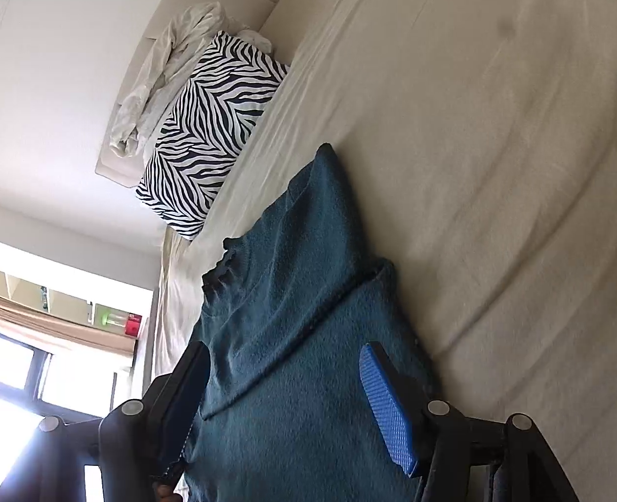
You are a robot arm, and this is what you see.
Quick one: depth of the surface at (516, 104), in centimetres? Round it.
13 cm
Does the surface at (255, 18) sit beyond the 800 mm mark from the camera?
yes
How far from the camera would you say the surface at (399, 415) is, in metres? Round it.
0.07 m
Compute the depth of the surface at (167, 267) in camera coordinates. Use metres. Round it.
1.18 m
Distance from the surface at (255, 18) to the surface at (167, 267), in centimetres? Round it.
132 cm
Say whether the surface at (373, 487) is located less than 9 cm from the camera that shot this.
no
